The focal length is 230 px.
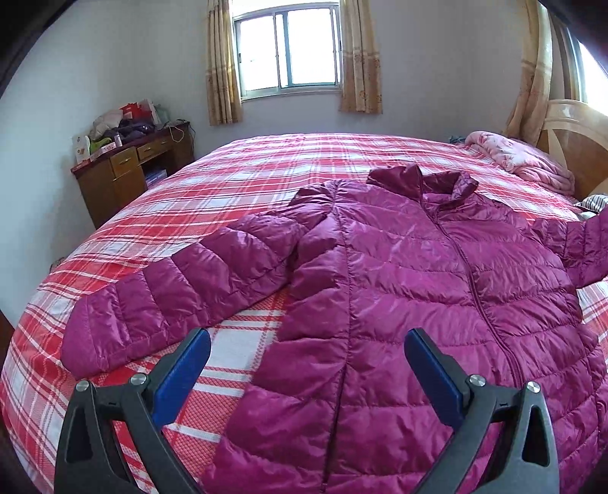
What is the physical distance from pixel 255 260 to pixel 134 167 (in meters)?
1.737

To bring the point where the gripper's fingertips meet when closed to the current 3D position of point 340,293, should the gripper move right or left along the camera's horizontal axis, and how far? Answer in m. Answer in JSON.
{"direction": "right", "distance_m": 0.026}

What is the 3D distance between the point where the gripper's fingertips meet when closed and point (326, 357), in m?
0.032

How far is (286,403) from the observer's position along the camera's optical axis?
0.124 m

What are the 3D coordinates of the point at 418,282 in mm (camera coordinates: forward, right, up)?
(194, 101, -19)

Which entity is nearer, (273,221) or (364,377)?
(364,377)

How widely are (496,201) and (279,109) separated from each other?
1.972 meters

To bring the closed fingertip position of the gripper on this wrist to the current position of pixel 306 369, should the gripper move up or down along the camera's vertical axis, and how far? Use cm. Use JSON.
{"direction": "down", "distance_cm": 3.5}

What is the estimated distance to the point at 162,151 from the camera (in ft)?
5.140

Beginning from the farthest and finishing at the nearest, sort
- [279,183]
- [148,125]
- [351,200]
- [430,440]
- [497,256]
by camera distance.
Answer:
[148,125], [279,183], [351,200], [497,256], [430,440]

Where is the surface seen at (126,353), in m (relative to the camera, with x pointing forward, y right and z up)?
(0.154, -0.165, -0.084)

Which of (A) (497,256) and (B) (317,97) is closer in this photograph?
(A) (497,256)

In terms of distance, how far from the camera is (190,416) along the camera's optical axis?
13.0cm

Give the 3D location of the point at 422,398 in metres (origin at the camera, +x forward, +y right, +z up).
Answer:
(0.115, 0.072, -0.085)

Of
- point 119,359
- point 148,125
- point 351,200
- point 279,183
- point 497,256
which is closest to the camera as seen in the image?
point 119,359

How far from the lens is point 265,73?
1.610 m

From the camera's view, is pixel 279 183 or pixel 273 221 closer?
pixel 273 221

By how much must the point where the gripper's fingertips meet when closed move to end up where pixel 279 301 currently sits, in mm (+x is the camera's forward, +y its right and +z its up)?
(94, -27, -4)

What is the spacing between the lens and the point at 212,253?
0.247 meters

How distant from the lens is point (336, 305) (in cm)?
16.7

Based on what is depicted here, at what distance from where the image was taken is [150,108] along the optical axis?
1.480 m

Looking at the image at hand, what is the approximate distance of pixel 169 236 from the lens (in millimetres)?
346

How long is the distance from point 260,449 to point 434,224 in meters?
0.335

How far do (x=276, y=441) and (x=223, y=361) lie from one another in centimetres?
8.7

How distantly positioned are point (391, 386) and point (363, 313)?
0.056 m

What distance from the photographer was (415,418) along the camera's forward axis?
10.6cm

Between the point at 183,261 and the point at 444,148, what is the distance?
46.96 inches
